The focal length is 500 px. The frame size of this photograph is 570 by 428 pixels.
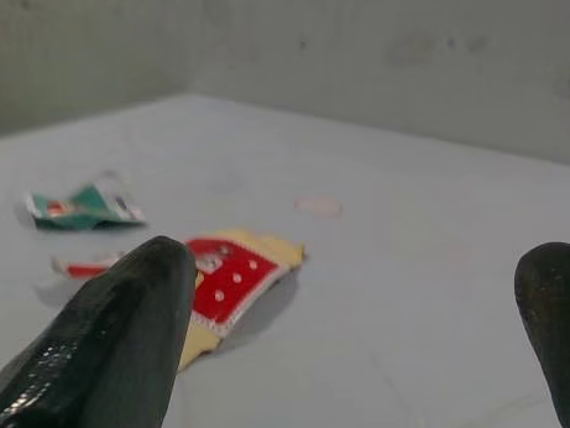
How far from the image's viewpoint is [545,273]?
0.089 m

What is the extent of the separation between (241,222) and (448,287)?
0.187 meters

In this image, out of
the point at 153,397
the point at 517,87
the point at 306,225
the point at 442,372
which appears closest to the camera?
the point at 153,397

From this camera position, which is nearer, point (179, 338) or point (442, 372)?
point (179, 338)

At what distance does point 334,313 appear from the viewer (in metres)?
0.340

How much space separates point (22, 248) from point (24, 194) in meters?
0.105

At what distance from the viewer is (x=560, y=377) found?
82 mm

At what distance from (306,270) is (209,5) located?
0.666 m

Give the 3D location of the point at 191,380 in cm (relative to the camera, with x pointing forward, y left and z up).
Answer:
(26.8, 5.0, -8.9)

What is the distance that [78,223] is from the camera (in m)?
0.405

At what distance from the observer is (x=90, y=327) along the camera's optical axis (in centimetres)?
6.6

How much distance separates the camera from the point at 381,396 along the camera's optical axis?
0.269 metres

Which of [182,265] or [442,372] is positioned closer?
[182,265]

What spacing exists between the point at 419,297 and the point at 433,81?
0.595m

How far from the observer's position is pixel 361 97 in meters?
0.883

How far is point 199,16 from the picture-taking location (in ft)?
2.966

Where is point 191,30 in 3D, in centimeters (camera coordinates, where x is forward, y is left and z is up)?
(91.5, 16.7, 32.8)

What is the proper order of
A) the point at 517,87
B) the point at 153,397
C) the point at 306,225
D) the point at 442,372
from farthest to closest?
the point at 517,87 > the point at 306,225 > the point at 442,372 > the point at 153,397

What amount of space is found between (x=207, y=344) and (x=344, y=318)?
0.325 feet

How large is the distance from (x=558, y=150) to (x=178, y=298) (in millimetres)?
906

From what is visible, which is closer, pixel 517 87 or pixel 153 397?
pixel 153 397

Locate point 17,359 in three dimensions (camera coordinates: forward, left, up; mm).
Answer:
(63, 33, -18)

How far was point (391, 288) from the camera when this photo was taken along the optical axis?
0.376m
